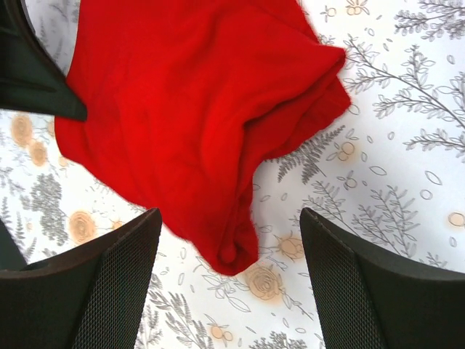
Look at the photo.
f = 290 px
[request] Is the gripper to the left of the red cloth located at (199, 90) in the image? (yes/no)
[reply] No.
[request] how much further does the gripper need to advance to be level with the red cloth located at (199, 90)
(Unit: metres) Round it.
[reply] ~0.10 m.
